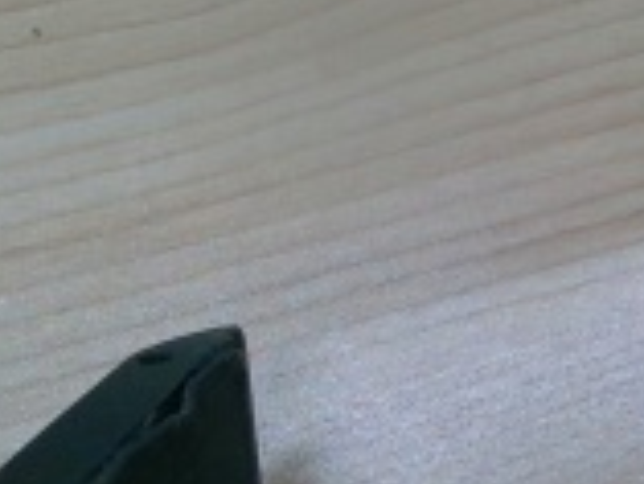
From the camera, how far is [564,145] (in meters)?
0.126

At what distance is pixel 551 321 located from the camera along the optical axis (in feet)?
0.363

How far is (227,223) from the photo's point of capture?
128mm

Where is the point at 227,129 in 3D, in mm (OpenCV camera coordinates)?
(-13, -16, 138)

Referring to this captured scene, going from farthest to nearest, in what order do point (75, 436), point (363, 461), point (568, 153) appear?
point (568, 153)
point (363, 461)
point (75, 436)

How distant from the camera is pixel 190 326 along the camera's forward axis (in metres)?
0.120

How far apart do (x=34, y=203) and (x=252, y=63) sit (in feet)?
0.123

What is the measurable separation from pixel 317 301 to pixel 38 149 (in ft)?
0.164

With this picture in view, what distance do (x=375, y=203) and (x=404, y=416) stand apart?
1.28 inches

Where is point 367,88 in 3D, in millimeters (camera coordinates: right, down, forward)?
(7, -23, 138)

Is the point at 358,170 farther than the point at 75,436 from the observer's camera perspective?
Yes

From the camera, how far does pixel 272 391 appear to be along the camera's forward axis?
0.369ft

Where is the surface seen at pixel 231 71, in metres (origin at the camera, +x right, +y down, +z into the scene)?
(-0.013, -0.026, 0.144)

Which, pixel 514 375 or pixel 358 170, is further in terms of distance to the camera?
pixel 358 170

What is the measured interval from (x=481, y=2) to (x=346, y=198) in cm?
4.3

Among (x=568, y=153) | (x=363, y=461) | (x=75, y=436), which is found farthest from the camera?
(x=568, y=153)

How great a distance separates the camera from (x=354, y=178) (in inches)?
5.08

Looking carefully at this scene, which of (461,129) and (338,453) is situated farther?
(461,129)

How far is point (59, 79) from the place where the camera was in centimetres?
14.9

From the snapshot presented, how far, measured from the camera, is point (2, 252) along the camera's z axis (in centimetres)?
13.2

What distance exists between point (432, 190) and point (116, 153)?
0.046 metres

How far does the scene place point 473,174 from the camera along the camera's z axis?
0.126 metres
